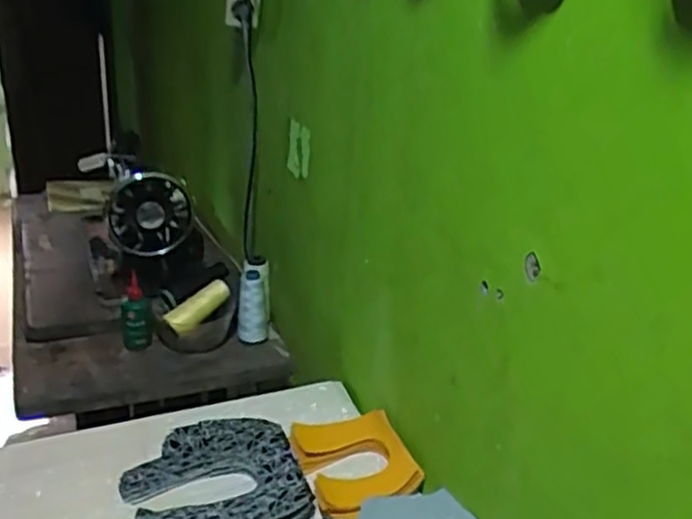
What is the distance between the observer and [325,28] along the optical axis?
83.8 centimetres

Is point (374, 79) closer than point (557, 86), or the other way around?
point (557, 86)

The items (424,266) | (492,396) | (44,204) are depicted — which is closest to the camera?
(492,396)

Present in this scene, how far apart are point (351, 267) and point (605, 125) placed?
0.510 metres

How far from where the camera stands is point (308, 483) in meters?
0.788

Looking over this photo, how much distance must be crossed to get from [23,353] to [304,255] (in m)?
0.440

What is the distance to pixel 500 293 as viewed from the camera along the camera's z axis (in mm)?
629

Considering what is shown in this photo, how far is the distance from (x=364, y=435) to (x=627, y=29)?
57.6cm

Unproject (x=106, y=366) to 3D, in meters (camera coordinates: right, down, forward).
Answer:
(-0.354, 0.158, 1.060)

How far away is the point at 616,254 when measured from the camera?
49.6cm

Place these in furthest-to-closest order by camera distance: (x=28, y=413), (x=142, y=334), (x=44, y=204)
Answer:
(x=44, y=204) → (x=142, y=334) → (x=28, y=413)

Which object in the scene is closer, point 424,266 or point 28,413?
point 424,266

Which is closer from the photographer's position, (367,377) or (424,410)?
(424,410)

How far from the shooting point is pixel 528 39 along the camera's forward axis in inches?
21.58

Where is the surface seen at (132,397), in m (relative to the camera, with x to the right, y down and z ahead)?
(-0.299, 0.193, 1.004)

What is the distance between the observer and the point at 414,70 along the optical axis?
70.6 centimetres

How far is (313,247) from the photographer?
107.1 cm

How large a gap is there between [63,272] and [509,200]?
934 millimetres

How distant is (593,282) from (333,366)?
0.568 metres

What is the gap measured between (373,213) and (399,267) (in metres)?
0.089

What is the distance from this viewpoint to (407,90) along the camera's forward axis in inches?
28.27

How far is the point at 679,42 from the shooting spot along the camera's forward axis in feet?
1.389

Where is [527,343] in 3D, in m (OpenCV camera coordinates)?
(0.153, 0.071, 0.609)
